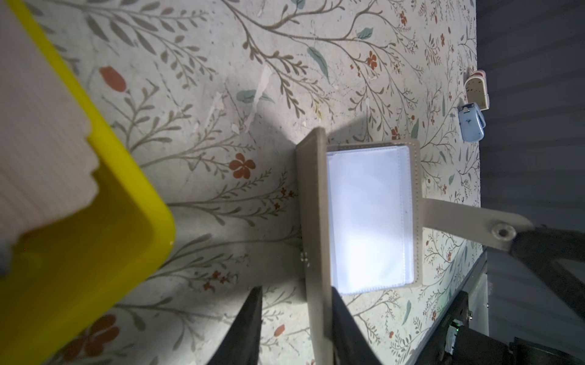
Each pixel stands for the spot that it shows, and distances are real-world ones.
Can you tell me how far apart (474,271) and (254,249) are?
526mm

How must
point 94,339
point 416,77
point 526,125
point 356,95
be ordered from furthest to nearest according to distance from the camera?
point 526,125 → point 416,77 → point 356,95 → point 94,339

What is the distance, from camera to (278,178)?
13.0 cm

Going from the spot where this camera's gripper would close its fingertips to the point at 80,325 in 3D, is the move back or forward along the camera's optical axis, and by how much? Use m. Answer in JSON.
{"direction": "back", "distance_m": 0.045}

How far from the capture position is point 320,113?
6.02 inches

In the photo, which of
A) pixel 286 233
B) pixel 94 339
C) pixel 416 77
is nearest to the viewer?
pixel 94 339

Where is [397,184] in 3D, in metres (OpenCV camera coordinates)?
(0.072, 0.001, 0.141)

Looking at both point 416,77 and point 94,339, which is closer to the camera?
point 94,339

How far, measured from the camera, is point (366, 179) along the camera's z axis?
13.7cm

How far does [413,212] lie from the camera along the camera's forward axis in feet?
0.48

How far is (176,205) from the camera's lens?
3.77 inches

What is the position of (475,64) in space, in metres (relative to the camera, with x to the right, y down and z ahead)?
(0.376, -0.229, 0.422)

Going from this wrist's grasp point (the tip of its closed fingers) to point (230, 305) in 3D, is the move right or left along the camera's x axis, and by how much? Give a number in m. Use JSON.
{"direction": "left", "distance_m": 0.033}

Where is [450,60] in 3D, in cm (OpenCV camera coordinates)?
(25.4, -18.6, 33.0)

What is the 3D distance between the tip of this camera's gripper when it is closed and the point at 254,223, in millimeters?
44

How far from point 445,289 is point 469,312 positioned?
106 millimetres

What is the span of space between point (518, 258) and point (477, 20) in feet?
1.95

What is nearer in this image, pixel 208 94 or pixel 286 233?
pixel 208 94

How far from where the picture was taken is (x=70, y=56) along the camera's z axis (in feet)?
0.24

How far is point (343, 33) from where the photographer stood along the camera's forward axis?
0.17 metres

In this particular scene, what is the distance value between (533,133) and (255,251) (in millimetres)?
607

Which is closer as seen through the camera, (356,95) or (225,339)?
(225,339)

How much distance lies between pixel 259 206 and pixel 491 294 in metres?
0.69

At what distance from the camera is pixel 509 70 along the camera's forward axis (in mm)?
434

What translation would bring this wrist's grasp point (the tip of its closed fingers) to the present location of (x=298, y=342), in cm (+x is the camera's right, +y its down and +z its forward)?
(0.5, 5.2, 4.7)

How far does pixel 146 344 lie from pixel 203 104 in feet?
0.34

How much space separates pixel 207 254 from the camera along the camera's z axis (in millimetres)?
104
